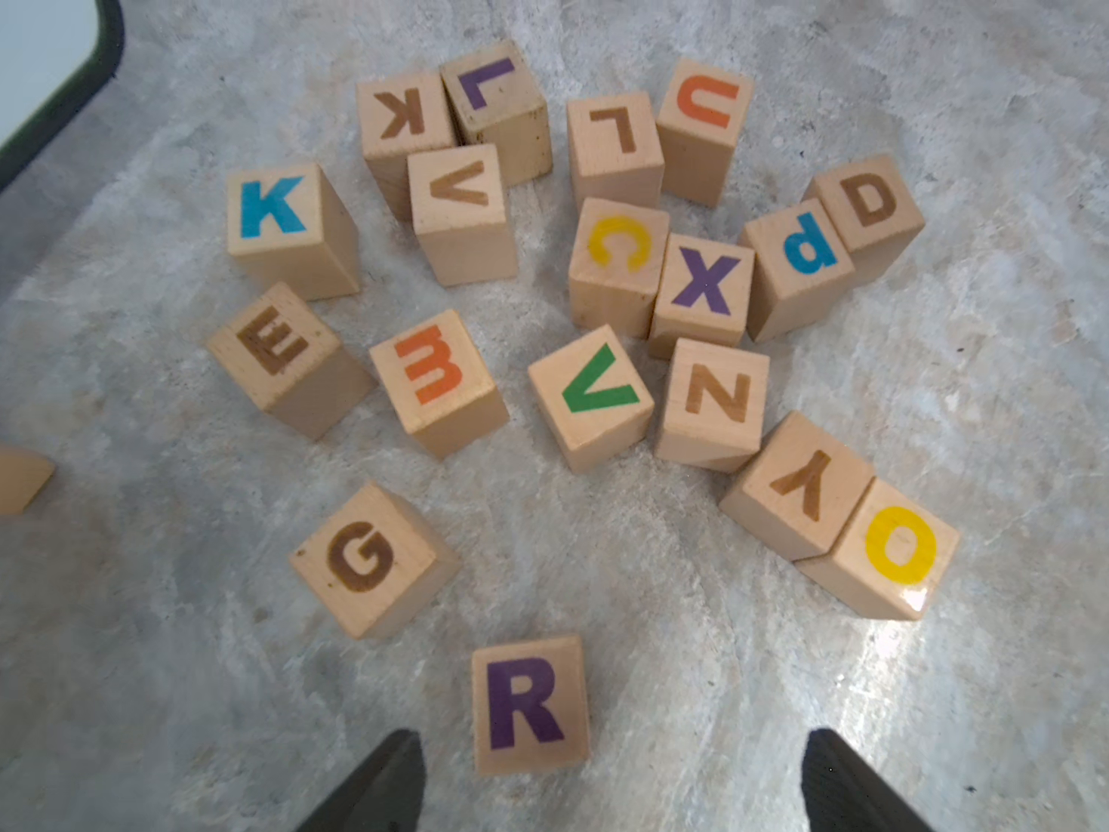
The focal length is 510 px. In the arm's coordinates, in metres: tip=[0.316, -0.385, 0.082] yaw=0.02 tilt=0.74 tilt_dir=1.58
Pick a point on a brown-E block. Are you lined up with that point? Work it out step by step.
Brown-E block: pixel (281, 353)
Going straight down, the gripper lands at: (615, 689)
Gap right in the picture: about -0.101 m
Gap up in the picture: about 0.094 m
Picture right, in the arm's axes = (cos(yaw), sin(yaw)) = (cos(0.02), sin(0.02)) = (1.000, 0.020)
Picture up, in the arm's axes = (-sin(yaw), cos(yaw)) = (-0.020, 1.000)
Move = gap right * picture right + gap up * picture up = -0.101 * (1.000, 0.020) + 0.094 * (-0.020, 1.000) = (-0.103, 0.092) m
New position = tip + move = (0.316, -0.385) + (-0.103, 0.092) = (0.213, -0.293) m
Distance to move = sqrt((-0.103)^2 + 0.092^2) = 0.138 m
Lined up (within 0.02 m)? 0.138 >= 0.02, so no
